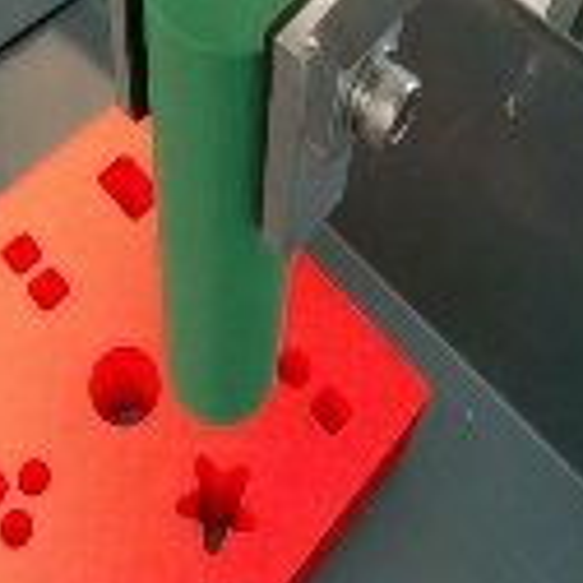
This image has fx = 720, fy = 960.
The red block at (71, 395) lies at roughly 34.8 cm from the camera.
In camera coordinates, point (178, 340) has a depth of 16.9 cm.
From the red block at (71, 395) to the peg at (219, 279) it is 22.5 cm.
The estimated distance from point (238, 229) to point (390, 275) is 33.6 cm.
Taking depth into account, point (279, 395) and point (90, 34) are 28.8 cm apart.
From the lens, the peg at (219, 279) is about 14.9 cm away.
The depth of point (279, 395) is 36.7 cm.
